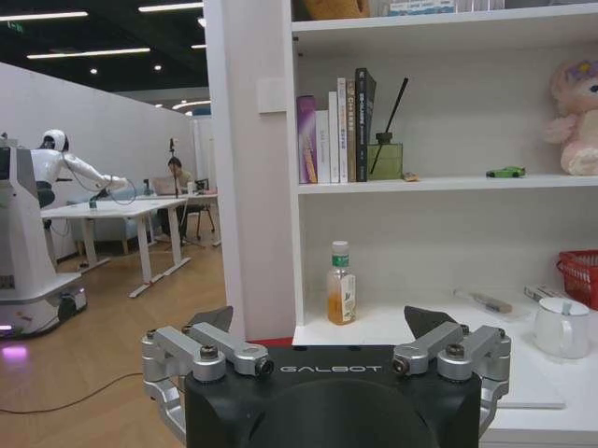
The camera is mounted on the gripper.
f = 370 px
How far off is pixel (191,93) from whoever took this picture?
I'd estimate 221.2 in.
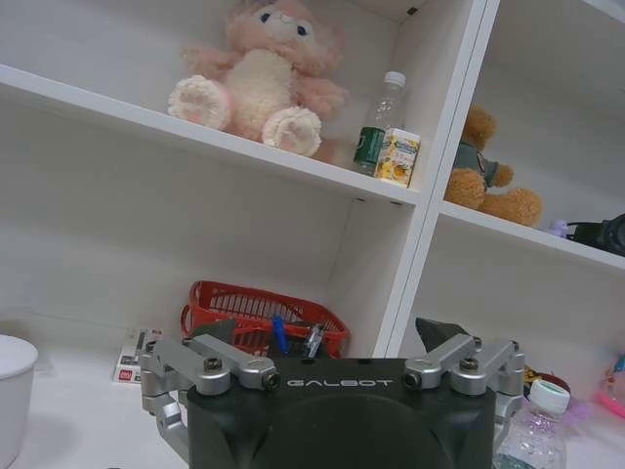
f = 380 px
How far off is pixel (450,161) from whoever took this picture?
I'd estimate 20.4 in.
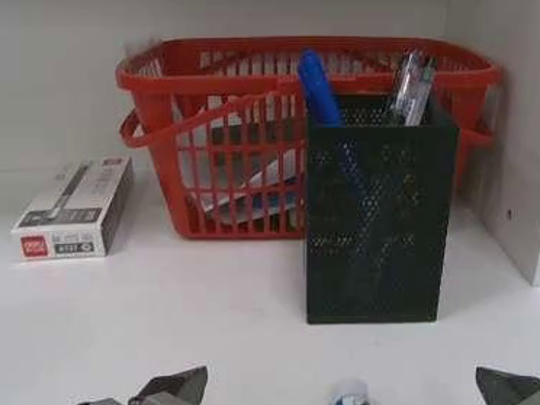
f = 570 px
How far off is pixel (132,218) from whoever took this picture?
I'd estimate 17.4 in.
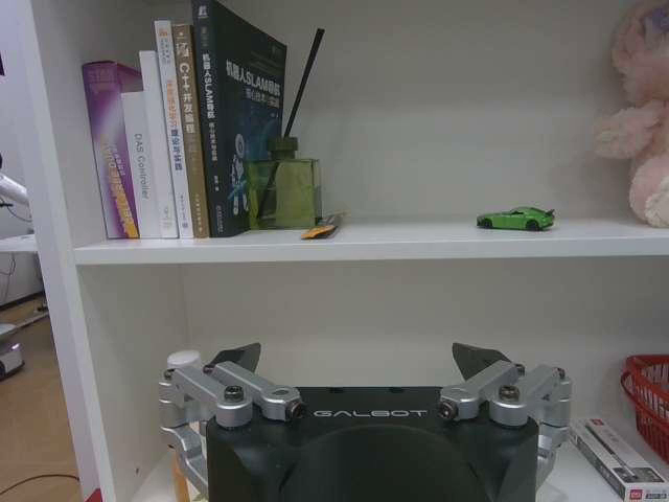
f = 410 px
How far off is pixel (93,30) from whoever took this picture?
I'd estimate 19.1 in.
